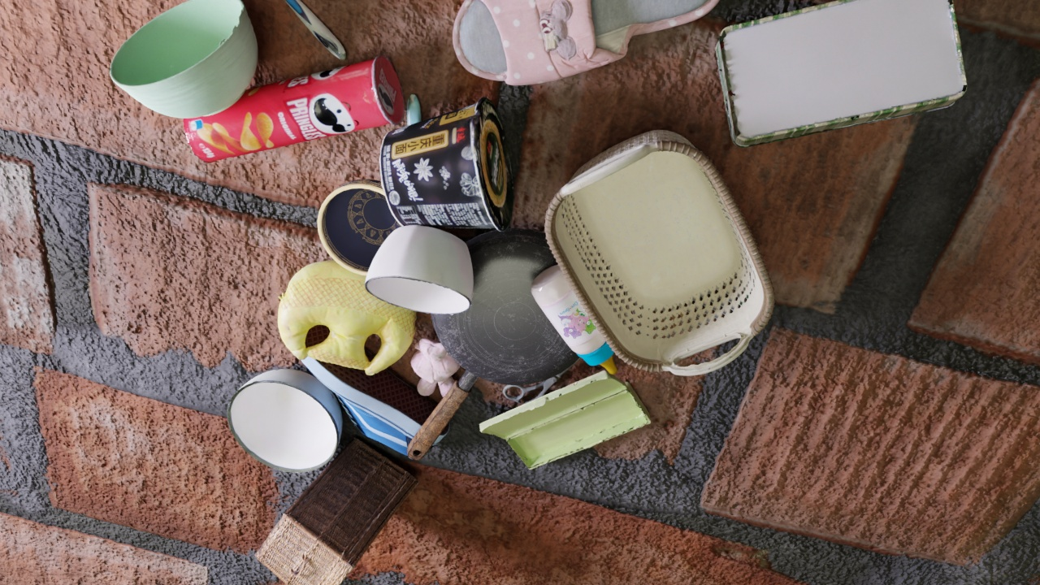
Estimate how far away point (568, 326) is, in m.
0.800
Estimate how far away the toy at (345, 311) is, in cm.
90.7
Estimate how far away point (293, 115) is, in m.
0.772
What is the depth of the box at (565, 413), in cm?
96.2
